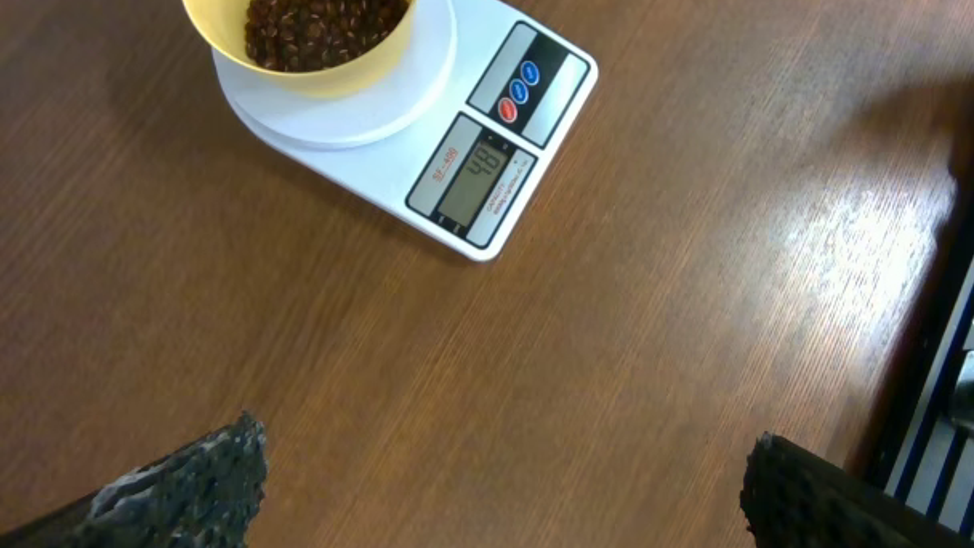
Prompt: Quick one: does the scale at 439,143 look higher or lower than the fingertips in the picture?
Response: higher

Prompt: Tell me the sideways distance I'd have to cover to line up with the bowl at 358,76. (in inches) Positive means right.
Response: -3.2

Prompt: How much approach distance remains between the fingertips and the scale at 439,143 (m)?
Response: 0.243

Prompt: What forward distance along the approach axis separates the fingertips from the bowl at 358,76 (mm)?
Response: 216

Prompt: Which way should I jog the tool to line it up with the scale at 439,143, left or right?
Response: left

